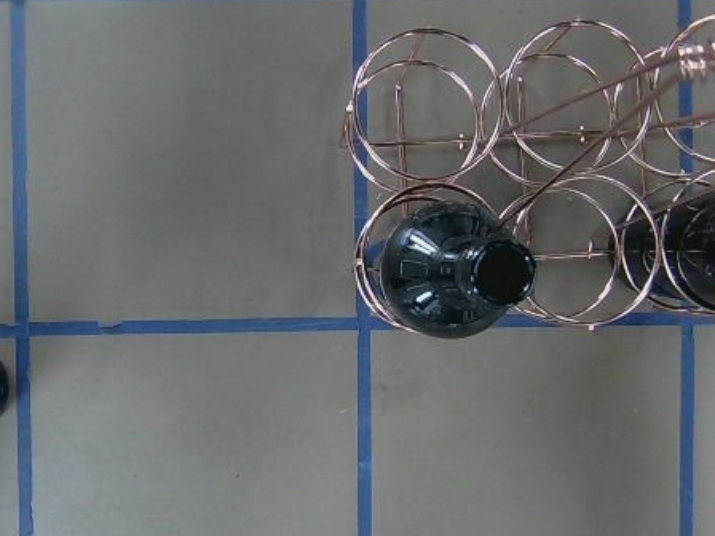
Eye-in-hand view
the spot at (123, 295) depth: 52.7 cm
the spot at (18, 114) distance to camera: 52.5 cm
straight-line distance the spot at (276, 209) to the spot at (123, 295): 12.7 cm
